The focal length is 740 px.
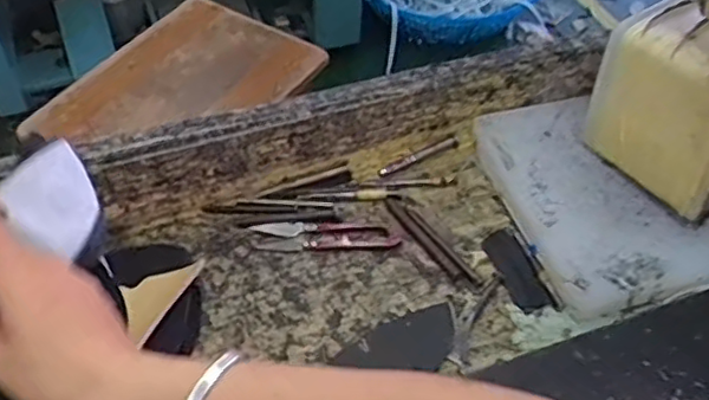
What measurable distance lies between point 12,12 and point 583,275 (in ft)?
6.486

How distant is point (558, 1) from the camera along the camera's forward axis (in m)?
2.139

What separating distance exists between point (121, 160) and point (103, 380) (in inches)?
8.37

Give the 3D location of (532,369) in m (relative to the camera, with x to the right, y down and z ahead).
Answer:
(0.118, 0.113, 0.490)

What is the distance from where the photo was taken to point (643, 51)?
534 millimetres

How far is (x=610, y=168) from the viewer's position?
614 millimetres

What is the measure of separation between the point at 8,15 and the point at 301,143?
5.849ft

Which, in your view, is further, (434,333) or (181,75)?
(181,75)

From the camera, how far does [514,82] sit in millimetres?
641

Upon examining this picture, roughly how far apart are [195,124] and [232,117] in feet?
0.092

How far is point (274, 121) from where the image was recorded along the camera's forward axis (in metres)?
0.571

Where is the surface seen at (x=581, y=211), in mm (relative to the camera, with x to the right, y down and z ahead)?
(179, 9, 581)

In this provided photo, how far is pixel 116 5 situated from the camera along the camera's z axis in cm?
194.4

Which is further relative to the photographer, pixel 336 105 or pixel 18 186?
pixel 336 105

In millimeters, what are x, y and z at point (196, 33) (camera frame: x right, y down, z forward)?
(-247, -260, 1155)

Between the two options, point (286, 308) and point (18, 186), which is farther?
point (286, 308)

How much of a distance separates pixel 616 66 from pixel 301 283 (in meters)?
0.284

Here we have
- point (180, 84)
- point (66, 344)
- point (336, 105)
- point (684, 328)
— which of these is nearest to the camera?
point (66, 344)

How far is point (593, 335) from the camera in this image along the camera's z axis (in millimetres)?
508

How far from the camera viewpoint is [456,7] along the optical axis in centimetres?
198.5

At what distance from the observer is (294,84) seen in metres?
1.037

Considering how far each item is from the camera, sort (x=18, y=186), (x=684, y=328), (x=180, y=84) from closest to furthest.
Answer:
(x=18, y=186)
(x=684, y=328)
(x=180, y=84)

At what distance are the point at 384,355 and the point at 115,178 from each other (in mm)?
236
